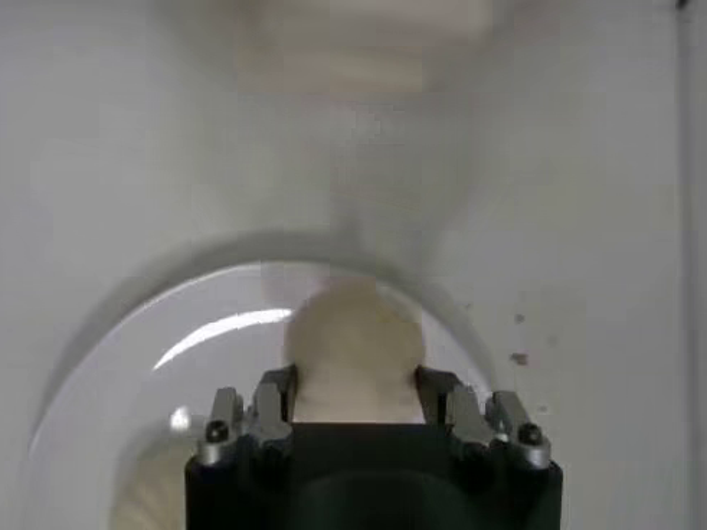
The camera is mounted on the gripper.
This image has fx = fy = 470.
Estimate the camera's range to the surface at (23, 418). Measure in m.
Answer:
0.301 m
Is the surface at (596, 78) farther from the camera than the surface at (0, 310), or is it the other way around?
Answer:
the surface at (596, 78)
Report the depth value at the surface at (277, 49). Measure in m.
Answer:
0.349 m
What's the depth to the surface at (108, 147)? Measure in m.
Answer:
0.322 m
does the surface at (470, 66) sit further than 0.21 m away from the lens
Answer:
yep
